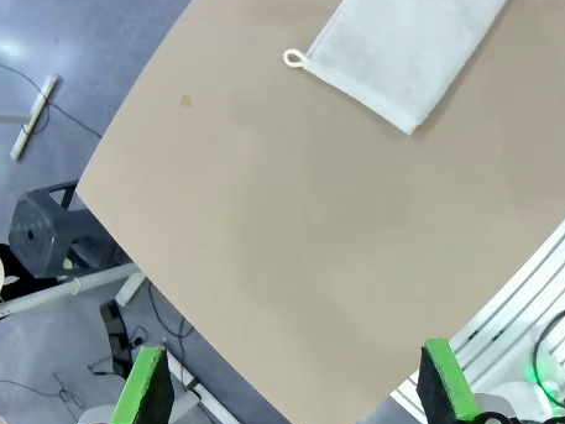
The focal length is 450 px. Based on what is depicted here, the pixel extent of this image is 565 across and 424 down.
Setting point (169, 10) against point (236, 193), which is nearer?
point (236, 193)

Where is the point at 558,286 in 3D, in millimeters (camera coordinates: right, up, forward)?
(426, -111, 598)

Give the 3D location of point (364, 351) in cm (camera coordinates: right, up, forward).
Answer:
(10.9, -18.7, 57.7)

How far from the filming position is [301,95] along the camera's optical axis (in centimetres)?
58.3

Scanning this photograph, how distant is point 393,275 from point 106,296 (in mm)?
1663

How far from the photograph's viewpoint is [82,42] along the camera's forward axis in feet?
6.104

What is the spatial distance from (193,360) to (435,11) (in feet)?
5.337

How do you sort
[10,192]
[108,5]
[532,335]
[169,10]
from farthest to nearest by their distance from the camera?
[10,192] → [108,5] → [169,10] → [532,335]

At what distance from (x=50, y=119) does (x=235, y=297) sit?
1.794 metres

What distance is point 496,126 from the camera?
49.7 cm

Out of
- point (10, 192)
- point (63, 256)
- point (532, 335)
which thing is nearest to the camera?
point (532, 335)

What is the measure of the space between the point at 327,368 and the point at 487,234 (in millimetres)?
284

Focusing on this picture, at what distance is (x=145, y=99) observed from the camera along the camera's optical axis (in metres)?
0.674

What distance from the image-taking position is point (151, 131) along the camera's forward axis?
673 millimetres

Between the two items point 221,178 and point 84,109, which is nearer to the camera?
point 221,178

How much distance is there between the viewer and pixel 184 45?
0.642m

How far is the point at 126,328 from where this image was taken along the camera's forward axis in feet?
6.174

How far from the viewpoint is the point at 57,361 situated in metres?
2.088

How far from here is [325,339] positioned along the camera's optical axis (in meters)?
0.595

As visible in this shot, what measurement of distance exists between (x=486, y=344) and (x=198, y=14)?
0.682 metres

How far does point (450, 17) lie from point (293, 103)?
0.773 ft

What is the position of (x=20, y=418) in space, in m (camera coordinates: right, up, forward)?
(-1.694, -1.295, 2.317)

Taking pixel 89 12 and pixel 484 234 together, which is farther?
pixel 89 12
